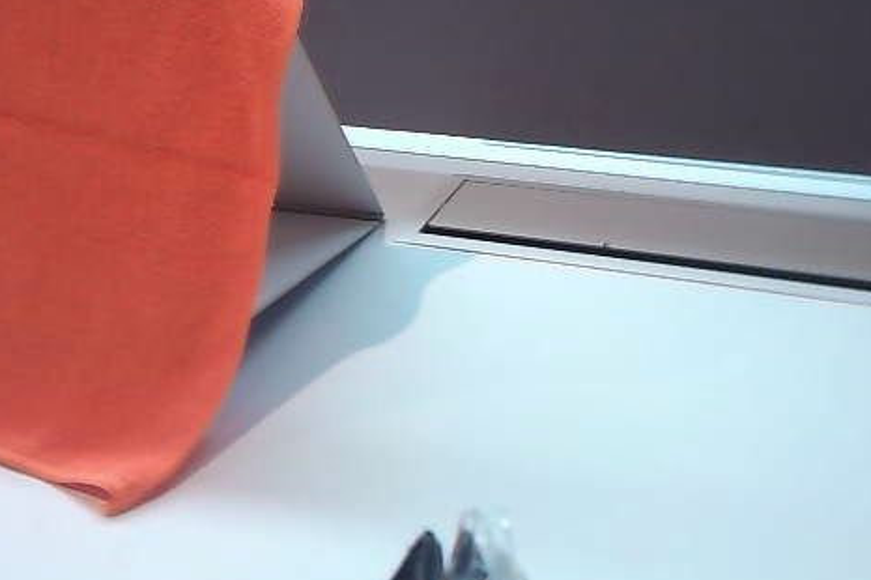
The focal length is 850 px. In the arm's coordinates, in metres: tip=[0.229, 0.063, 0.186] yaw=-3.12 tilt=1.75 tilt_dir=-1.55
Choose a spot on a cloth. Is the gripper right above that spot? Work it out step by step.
Cloth: pixel (90, 145)
Where the gripper would land: below the image
Offset right in the image ≈ -0.179 m
Offset up in the image ≈ 0.264 m
Image right, in the arm's axes = (cos(yaw), sin(yaw)) = (cos(-3.12), sin(-3.12)) = (-1.000, -0.022)
Image up, in the arm's axes = (-sin(yaw), cos(yaw)) = (0.022, -1.000)
Move = offset right * image right + offset up * image up = -0.179 * (-1.000, -0.022) + 0.264 * (0.022, -1.000) = (0.185, -0.260) m
Target = tip + move = (0.229, 0.063) + (0.185, -0.260) = (0.414, -0.197) m
Distance to move = sqrt(0.185^2 + (-0.260)^2) = 0.319 m
Lined up (within 0.02 m)? 0.319 >= 0.02, so no
